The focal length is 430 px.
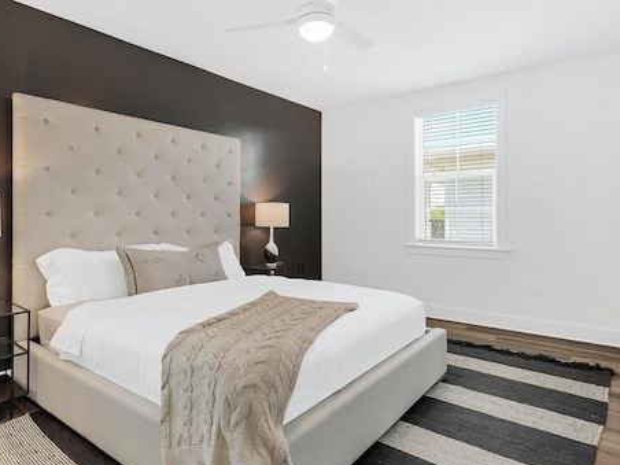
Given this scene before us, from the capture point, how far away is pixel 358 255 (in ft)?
17.9

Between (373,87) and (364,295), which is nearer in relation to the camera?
(364,295)

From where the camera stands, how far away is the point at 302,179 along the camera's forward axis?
5433mm

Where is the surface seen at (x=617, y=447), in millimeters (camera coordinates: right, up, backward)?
(1511, -1064, -2308)

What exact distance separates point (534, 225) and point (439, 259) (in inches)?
38.4

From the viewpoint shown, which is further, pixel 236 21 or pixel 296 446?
pixel 236 21

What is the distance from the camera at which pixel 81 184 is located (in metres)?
2.91

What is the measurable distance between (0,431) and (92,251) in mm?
1227

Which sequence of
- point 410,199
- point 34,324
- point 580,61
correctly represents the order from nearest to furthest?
point 34,324, point 580,61, point 410,199

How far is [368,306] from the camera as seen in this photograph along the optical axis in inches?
101

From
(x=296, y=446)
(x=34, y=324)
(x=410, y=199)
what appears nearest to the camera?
(x=296, y=446)

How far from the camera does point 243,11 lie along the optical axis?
289 cm

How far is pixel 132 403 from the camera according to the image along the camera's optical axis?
1.79m

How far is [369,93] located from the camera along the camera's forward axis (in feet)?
16.4

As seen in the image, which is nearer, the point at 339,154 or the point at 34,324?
the point at 34,324

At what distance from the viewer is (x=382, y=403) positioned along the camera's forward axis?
2165mm

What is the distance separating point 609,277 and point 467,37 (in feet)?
7.98

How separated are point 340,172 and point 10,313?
13.5 ft

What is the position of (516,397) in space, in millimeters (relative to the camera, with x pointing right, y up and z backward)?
(1286, -1034, -2868)

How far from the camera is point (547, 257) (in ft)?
14.2

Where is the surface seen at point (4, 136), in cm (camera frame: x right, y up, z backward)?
(-198, 62, -261)

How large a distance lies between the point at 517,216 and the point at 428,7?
2361 mm

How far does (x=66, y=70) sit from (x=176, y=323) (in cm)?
214
